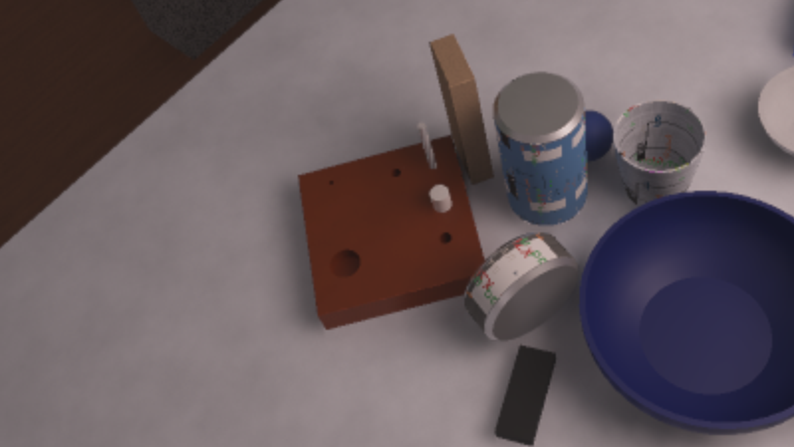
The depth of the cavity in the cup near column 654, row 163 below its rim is 2.5 in.
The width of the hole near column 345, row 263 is 1.0 in.
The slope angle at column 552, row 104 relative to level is 0 deg.
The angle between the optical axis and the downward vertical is 33 deg.
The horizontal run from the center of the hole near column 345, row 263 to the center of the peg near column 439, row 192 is 3.6 in.
